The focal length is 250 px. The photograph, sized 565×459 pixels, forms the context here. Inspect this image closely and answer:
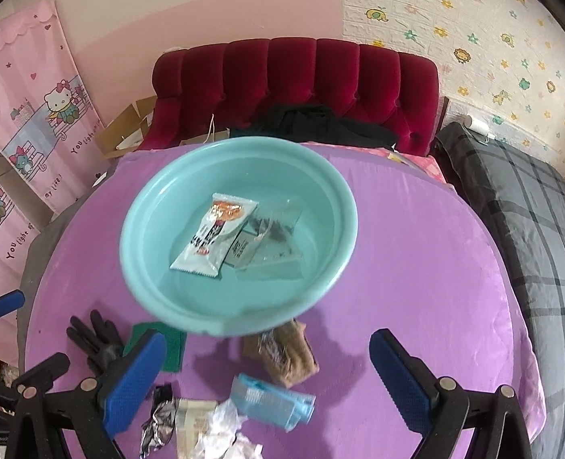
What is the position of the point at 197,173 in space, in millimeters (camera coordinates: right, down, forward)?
(-123, -84, 342)

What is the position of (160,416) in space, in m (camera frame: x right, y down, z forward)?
(-0.135, 0.203, 0.191)

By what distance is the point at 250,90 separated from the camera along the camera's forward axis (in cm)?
90.0

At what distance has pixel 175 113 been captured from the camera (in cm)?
94.8

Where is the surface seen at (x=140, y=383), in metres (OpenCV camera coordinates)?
(-0.055, 0.059, 0.071)

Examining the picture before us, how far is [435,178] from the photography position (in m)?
0.444

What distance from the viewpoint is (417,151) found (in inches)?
38.15

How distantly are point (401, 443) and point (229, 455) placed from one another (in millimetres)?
191

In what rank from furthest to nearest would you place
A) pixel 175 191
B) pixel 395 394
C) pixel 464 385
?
pixel 175 191 → pixel 464 385 → pixel 395 394

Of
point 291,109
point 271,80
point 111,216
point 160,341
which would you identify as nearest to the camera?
point 160,341

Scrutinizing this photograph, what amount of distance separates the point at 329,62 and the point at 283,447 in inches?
43.65

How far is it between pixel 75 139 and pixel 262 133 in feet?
3.588

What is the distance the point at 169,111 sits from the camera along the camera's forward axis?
3.071 ft

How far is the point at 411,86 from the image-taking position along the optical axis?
0.792m

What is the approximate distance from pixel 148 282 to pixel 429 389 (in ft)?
0.847

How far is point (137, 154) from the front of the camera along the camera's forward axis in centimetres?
47.5

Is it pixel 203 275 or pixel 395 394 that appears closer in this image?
pixel 395 394

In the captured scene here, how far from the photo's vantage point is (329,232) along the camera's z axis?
0.285 meters

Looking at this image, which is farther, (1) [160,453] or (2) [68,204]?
(2) [68,204]

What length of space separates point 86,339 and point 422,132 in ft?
4.094

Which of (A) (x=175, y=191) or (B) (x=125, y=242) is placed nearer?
(B) (x=125, y=242)

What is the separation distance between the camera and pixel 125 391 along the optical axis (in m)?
0.060

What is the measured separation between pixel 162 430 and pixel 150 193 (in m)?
0.297
